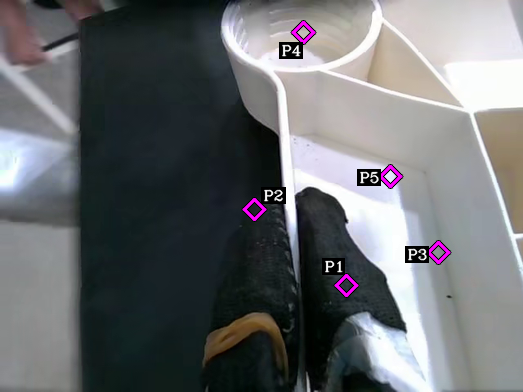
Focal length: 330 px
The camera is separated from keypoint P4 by 23 cm.
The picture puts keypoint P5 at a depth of 18 cm.
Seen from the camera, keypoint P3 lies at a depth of 16 cm.
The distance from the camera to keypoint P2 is 8 cm.
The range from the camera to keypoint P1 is 6 cm.
